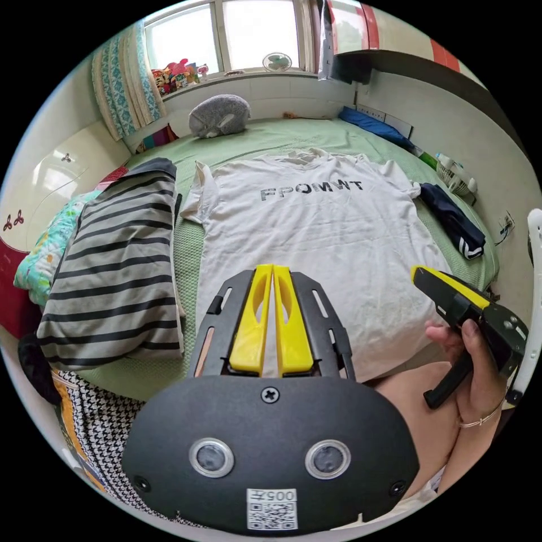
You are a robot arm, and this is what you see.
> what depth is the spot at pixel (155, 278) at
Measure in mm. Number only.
231
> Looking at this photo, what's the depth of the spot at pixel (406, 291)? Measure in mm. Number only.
255
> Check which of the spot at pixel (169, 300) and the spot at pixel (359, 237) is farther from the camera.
spot at pixel (359, 237)
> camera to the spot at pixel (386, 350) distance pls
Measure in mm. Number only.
232
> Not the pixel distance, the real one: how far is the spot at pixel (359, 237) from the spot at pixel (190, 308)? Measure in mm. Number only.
392
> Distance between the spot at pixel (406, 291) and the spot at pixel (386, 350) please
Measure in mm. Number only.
125
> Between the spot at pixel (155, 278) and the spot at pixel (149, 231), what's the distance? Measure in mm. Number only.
99
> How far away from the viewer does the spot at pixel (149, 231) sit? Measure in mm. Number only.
246
